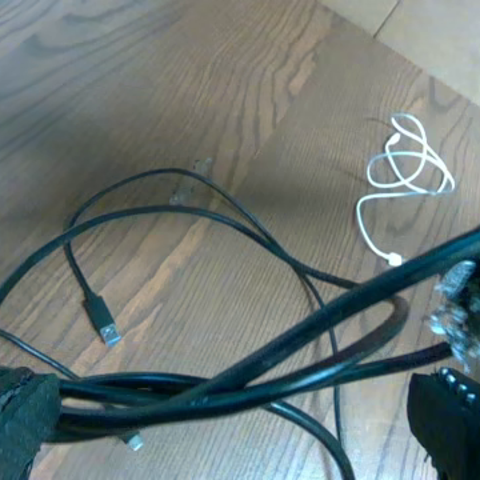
distance from fingertips to the small plug at pixel (95, 307) ... 28.5 centimetres.
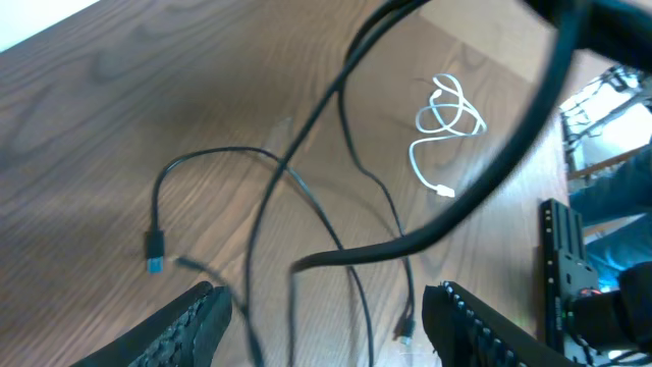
distance from fingertips to the small plug at pixel (155, 238) ... 28.2 centimetres.
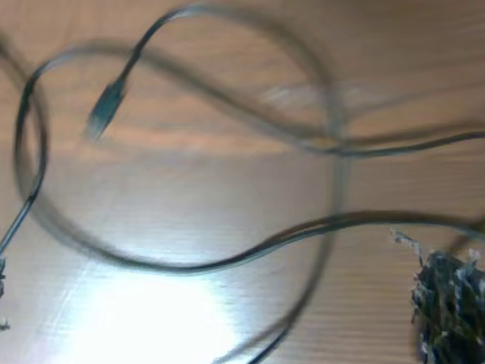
distance from fingertips to the small plug at pixel (108, 103) ... 24.3 centimetres.
